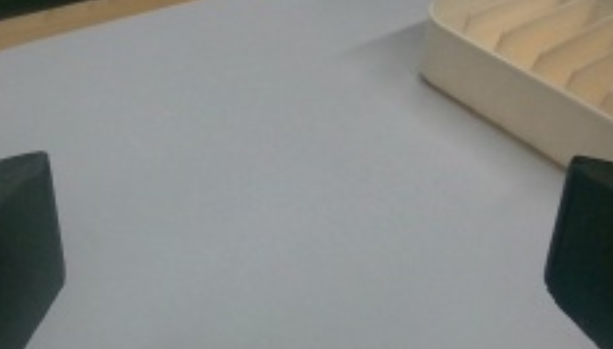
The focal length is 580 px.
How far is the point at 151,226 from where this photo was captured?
292mm

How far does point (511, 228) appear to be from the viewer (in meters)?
0.334

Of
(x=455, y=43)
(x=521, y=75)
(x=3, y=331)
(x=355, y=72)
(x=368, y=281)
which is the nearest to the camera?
(x=3, y=331)

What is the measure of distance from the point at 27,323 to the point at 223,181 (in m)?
0.251

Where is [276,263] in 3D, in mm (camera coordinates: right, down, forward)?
(-16, 45, 287)

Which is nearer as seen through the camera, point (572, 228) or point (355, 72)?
point (572, 228)

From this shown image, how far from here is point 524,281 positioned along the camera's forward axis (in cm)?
30.5

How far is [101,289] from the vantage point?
25.7cm

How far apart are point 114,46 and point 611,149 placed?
33.5cm

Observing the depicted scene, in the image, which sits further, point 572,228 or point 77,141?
point 77,141

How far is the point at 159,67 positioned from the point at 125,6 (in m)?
0.128

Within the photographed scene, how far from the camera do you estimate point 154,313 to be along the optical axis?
252mm

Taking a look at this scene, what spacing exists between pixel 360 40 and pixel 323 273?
254 millimetres

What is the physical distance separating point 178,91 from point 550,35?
268 millimetres

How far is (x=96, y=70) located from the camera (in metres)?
0.392

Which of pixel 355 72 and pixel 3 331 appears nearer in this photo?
pixel 3 331

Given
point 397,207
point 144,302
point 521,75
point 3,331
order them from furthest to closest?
point 521,75, point 397,207, point 144,302, point 3,331

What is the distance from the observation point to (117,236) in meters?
0.283

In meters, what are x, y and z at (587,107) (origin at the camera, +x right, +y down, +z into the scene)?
(0.162, -0.038, 0.345)

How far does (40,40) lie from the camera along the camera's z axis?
409mm

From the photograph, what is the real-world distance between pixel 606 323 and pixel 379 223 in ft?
0.777

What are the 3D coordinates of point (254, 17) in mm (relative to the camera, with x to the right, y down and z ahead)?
(-44, -130, 485)

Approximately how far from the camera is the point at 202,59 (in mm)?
422
